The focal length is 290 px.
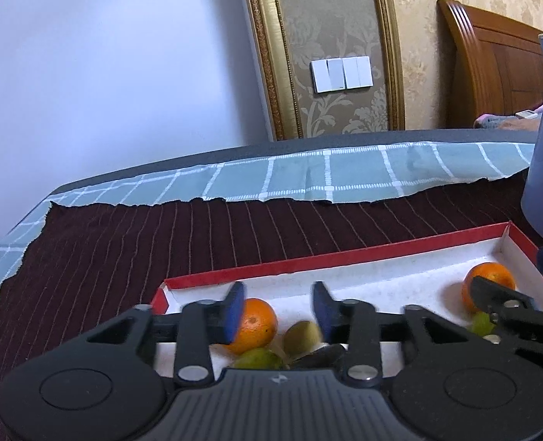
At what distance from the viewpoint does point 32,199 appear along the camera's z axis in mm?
800

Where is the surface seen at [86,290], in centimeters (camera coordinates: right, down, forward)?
(-21.5, 8.1, 27.9)

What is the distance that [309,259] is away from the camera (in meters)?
0.217

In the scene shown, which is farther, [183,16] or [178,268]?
[183,16]

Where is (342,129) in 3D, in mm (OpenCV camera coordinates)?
(202, -261, 785)

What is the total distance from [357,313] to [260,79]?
2.360 feet

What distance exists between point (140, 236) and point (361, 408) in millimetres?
355

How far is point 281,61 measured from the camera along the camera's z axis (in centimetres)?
64.5

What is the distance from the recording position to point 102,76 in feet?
2.193

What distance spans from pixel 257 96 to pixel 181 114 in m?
0.225

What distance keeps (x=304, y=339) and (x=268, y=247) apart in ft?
0.399

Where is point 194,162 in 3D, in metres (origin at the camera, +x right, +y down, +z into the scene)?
(-0.153, -0.114, 0.551)

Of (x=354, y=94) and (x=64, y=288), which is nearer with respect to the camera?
(x=64, y=288)

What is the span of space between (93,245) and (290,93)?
1.902ft

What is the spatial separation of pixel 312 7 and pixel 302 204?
1.953ft

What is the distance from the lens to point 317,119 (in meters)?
0.756

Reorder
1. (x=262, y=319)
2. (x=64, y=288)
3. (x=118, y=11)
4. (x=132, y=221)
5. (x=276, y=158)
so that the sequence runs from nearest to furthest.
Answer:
(x=262, y=319)
(x=64, y=288)
(x=132, y=221)
(x=276, y=158)
(x=118, y=11)

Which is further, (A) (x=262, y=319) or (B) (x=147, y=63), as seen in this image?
(B) (x=147, y=63)

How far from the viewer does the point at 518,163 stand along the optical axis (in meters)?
0.332

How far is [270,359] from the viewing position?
157 mm

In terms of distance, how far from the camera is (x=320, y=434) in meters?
0.042

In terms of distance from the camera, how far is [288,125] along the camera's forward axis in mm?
737

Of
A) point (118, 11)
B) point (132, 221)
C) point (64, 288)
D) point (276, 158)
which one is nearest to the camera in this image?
point (64, 288)
